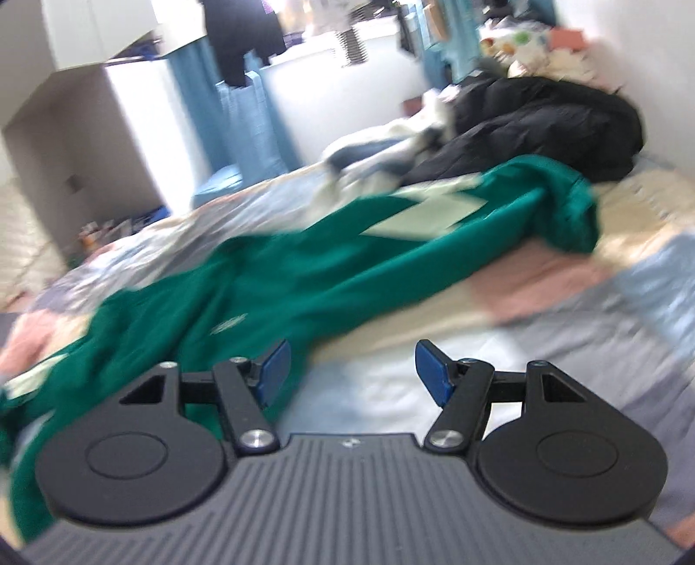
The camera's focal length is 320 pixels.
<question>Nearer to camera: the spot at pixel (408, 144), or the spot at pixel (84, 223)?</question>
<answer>the spot at pixel (408, 144)</answer>
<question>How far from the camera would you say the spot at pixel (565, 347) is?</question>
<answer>0.9 ft</answer>
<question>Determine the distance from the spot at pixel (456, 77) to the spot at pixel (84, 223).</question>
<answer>6.5 ft</answer>
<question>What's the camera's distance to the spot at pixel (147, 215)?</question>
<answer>4.6 ft</answer>
